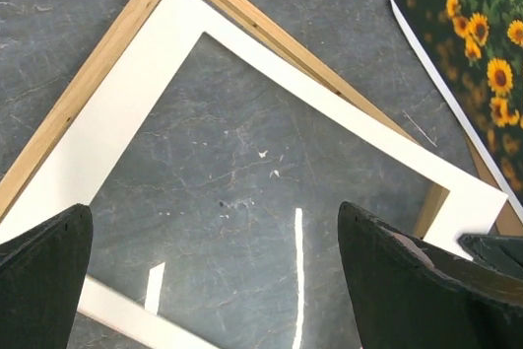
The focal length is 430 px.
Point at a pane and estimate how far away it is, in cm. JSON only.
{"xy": [236, 159], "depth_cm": 43.3}
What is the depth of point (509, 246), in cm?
41.1
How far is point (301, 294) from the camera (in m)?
0.448
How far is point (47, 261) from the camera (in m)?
0.110
